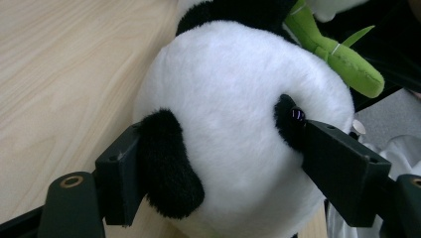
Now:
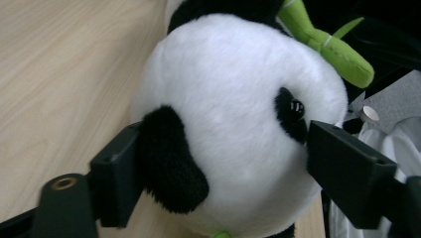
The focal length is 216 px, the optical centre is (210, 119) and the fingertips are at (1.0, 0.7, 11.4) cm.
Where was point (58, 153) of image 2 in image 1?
[66, 150]
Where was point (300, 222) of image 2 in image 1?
[303, 234]
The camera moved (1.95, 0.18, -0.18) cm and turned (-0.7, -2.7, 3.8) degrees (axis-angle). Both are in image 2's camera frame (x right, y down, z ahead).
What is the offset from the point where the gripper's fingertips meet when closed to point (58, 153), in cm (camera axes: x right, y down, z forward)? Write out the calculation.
Match in image 1: (66, 150)
Lens distortion: small
Without the rotation = (66, 150) rotated by (0.7, 2.7, -3.8) degrees = (83, 155)
Disparity in x = 83 − 58 = 25 px
Pixels from centre = 83 − 210 = -127 px
Depth = (focal length × move right − pixels from centre × move ahead) / disparity = (216 × 1.95 − (-127) × (-0.18)) / 25 = (421.2 − 22.86) / 25 = 398.34 / 25 = 15.9 cm
Right of the camera = (x − centre x) × depth / focal length = (58 − 210) × 15.9 / 216 = -11.2 cm
Down from the camera = (y − centre y) × depth / focal length = (153 − 119) × 15.9 / 216 = 2.5 cm
From the fingertips = (right, down, depth) − fingertips = (-11.2, 2.5, 15.9) − (1.0, 0.7, 11.4) = (-12.2, 1.8, 4.5) cm
Between the fingers? no
